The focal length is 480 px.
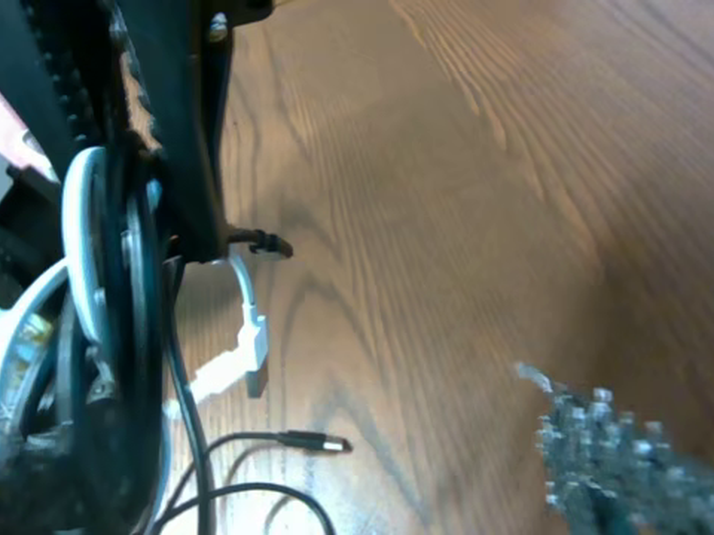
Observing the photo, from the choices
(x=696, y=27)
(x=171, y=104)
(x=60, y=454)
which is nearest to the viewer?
(x=60, y=454)

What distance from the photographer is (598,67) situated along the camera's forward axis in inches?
20.27

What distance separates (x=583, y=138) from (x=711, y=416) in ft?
0.86

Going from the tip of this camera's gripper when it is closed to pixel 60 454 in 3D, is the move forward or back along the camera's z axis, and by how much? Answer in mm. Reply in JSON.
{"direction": "back", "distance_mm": 22}

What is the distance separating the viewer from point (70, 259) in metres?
0.08

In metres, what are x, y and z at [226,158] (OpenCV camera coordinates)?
(-0.158, -0.133, 0.575)

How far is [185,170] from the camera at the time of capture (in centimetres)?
9.9

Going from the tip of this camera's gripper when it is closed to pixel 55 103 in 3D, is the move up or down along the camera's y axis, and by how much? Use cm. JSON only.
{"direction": "up", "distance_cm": 6.7}

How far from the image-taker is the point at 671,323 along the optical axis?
33.9 centimetres

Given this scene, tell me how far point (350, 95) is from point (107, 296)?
55.2cm

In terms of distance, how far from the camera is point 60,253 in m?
0.34

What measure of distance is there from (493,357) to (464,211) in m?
0.14

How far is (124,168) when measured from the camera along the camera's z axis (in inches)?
3.76

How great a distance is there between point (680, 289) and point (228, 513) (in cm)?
35.2

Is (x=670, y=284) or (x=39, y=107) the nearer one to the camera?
(x=39, y=107)

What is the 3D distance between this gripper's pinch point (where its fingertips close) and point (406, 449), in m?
0.25

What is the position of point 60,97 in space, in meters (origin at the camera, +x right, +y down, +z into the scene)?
(-0.059, -0.034, 0.091)

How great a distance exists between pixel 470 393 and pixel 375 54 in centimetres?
47.5

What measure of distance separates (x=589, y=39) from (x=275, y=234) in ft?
1.34

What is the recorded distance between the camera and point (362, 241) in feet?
1.47

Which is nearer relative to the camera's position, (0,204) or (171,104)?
(171,104)

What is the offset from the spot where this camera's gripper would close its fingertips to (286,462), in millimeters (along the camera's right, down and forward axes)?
(-44, 104, 244)

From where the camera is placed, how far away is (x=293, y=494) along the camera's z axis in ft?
1.07

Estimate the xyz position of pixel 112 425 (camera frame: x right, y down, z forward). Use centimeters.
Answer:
(-4.4, 2.8, 8.3)

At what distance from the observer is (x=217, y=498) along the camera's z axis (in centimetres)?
33.3

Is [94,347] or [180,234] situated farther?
[180,234]

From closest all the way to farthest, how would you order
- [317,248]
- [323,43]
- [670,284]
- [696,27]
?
1. [670,284]
2. [317,248]
3. [696,27]
4. [323,43]
